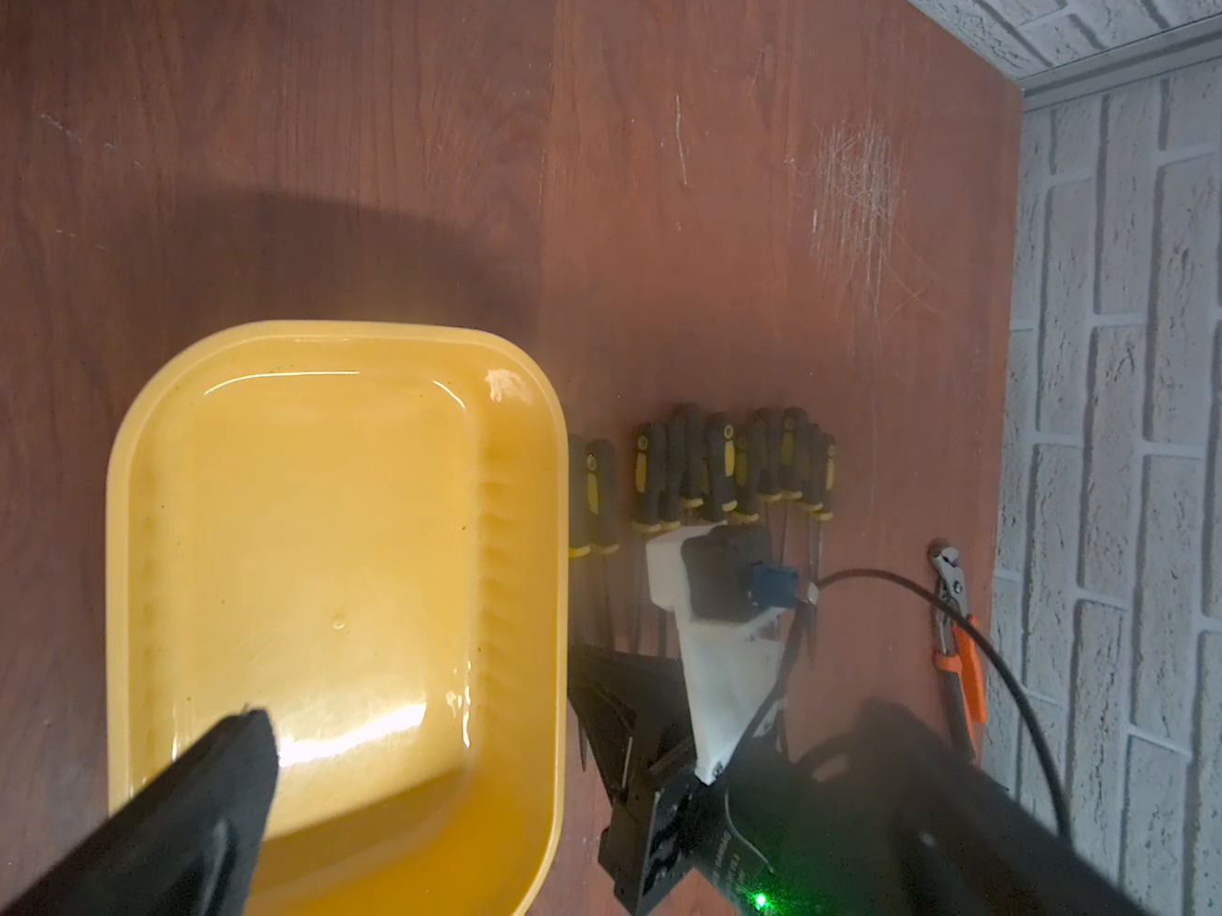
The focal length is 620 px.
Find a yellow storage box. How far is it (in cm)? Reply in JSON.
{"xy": [318, 525], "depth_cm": 27.7}
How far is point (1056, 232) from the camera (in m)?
0.688
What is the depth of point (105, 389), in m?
0.235
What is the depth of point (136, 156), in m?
0.240
